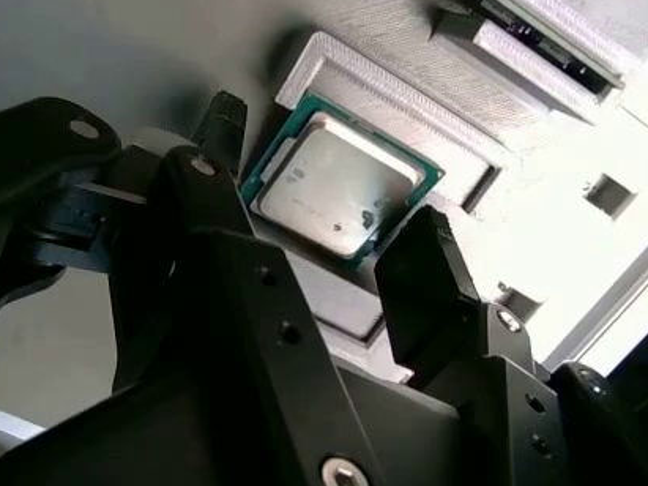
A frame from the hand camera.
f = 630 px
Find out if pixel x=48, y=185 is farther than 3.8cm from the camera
Yes.
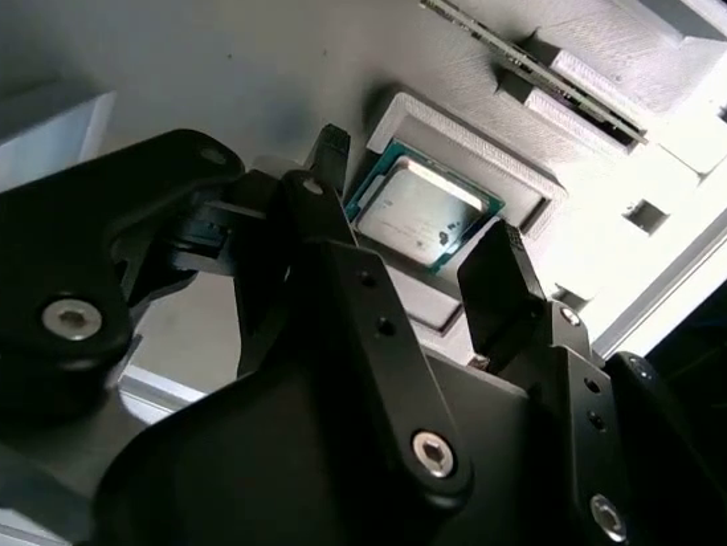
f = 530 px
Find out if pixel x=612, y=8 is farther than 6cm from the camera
Yes.
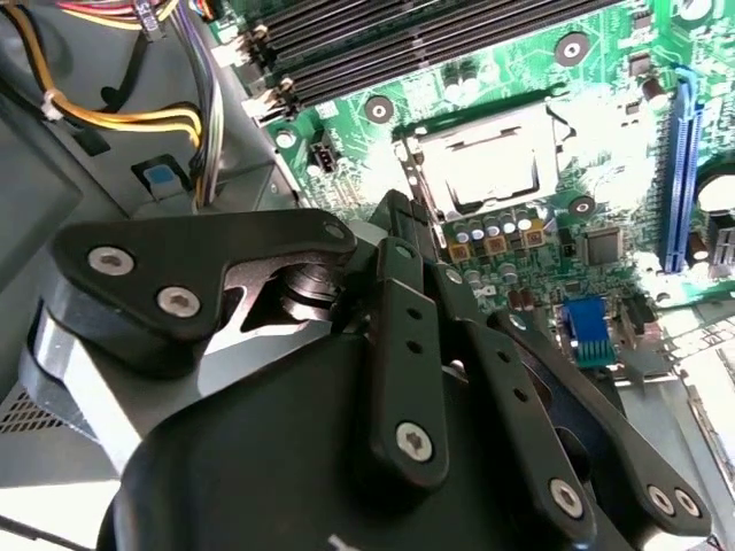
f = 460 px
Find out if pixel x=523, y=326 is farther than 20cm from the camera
No.
